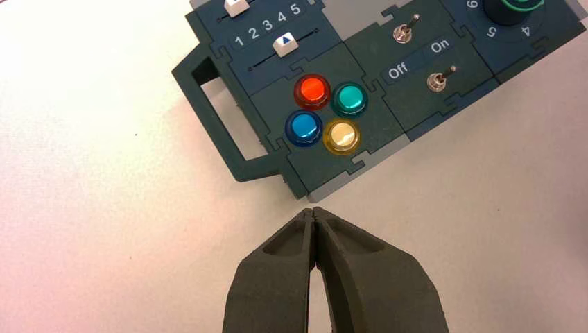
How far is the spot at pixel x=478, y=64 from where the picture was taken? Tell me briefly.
Around 26.9 centimeters.
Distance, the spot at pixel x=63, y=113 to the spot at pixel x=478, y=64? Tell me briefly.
About 44.6 centimeters.
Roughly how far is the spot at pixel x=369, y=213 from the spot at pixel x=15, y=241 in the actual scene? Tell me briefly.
They're about 39.6 centimeters apart.
